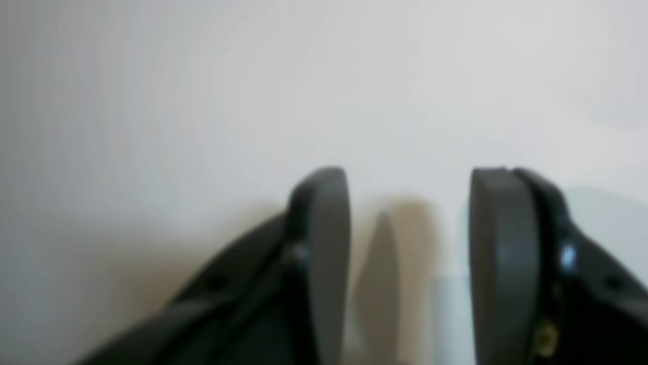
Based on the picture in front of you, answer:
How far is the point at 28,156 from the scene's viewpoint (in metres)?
0.29

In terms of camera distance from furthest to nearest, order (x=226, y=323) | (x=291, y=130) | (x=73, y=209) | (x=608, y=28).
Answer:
(x=73, y=209) → (x=291, y=130) → (x=608, y=28) → (x=226, y=323)

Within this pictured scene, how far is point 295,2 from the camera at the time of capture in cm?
19.5

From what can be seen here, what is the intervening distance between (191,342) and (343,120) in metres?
0.12

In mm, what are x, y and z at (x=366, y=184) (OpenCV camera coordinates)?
(15, 1, 185)

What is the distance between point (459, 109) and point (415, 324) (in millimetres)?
75

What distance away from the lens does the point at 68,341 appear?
299mm

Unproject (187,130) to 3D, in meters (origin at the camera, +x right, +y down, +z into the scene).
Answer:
(-0.053, -0.020, 0.234)

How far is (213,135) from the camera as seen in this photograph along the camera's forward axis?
22.7 centimetres

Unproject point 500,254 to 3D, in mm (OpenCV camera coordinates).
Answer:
(29, 12, 84)

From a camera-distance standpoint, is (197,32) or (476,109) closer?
(476,109)

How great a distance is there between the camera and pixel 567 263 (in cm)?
8.1

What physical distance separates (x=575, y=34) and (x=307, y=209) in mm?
90

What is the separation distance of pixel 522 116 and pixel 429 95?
0.03 metres

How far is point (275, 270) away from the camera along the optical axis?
0.09m

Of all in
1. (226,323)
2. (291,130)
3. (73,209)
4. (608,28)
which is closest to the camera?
(226,323)

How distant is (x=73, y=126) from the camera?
0.27m

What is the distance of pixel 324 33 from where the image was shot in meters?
0.19

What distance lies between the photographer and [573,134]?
0.14 m

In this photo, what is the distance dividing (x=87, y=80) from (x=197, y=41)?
0.07m

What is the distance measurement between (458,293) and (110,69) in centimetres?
17.9

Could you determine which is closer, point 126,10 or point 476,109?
point 476,109

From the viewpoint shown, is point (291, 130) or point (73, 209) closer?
point (291, 130)
